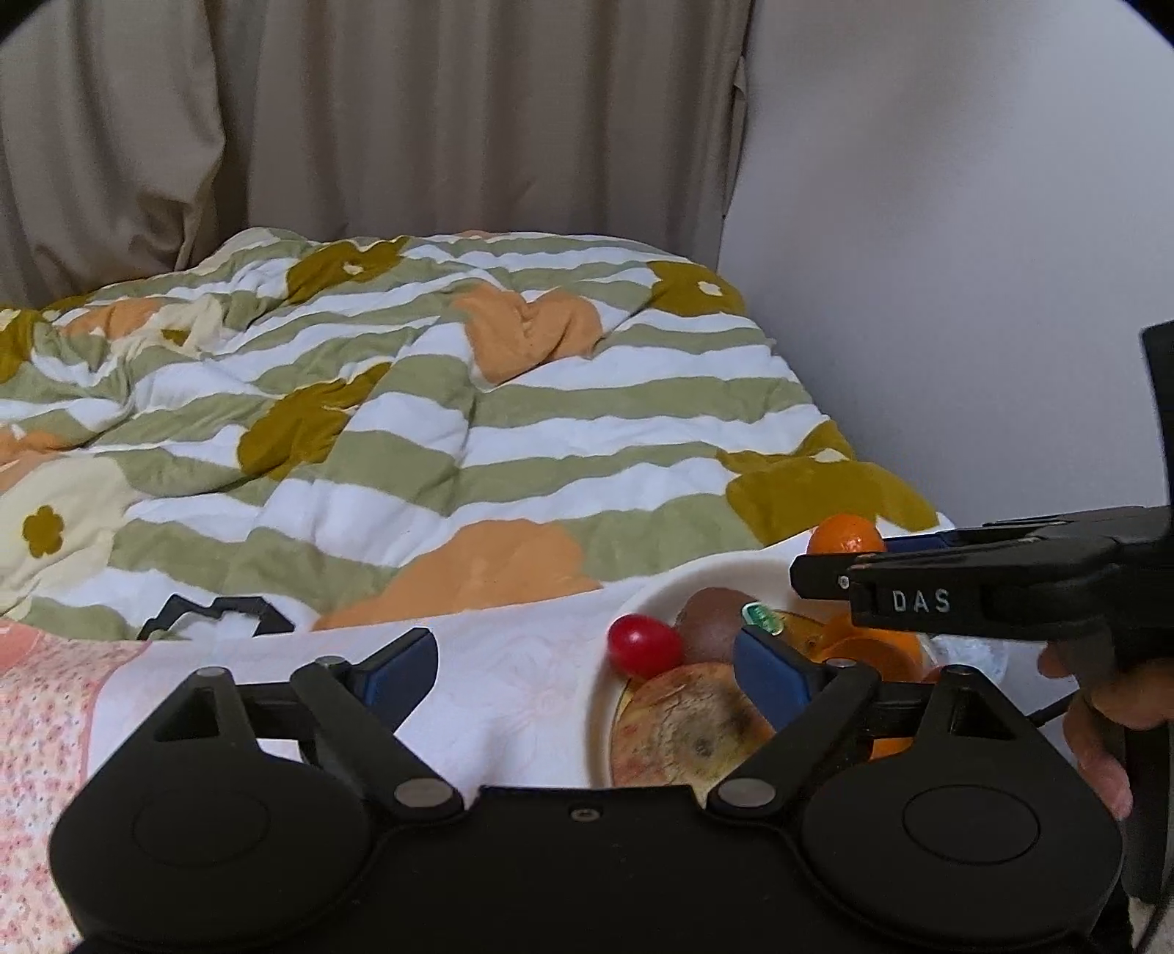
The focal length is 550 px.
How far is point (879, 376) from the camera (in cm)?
78.1
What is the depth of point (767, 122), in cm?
86.0
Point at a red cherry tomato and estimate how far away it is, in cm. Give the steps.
Location: (646, 647)
Edges: (607, 646), (683, 646)
Apparent span = 683 − 607 = 76 px
True span ≈ 3.2 cm
Depth = focal length × true span ÷ apparent span = 550 × 3.2 ÷ 76 = 23.2 cm
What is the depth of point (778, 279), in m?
0.98
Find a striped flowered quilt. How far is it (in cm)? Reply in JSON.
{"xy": [352, 432], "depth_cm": 53.0}
